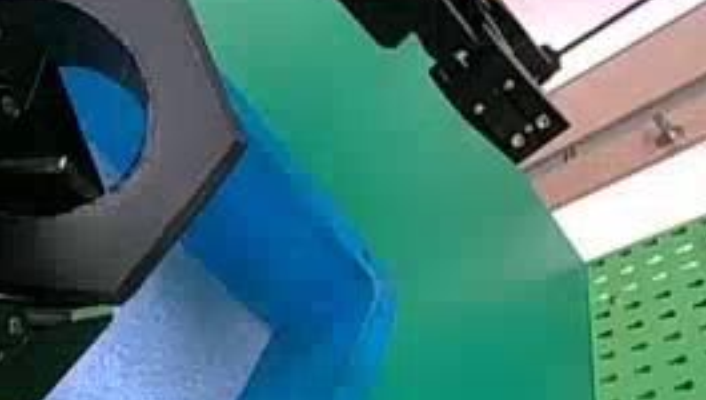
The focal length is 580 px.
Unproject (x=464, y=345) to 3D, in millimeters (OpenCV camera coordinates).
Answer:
(119, 155, 605)

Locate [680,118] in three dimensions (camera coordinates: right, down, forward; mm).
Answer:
(898, -222, 1599)

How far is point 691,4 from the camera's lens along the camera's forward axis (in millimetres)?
1686

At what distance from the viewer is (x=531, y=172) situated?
1.91 metres

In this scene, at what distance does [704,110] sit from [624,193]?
386 mm

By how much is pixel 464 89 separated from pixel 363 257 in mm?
114

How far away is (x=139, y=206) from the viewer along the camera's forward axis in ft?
0.46

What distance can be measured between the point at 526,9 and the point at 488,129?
83.44 inches

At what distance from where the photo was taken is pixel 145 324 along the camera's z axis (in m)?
0.31

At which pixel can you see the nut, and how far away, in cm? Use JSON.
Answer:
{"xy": [179, 89], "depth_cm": 14.6}

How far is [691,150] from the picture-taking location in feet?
4.56

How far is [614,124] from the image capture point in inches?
70.48

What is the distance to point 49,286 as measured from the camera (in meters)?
0.13

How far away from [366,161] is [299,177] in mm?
301

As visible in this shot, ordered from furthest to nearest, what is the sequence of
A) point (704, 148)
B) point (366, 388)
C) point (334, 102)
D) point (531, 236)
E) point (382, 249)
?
point (704, 148), point (531, 236), point (334, 102), point (382, 249), point (366, 388)

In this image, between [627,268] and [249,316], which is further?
[627,268]

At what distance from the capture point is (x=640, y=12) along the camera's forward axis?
1849 millimetres

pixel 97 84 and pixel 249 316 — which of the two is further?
pixel 249 316

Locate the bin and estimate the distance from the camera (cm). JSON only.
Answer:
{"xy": [313, 318], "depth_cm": 36.0}
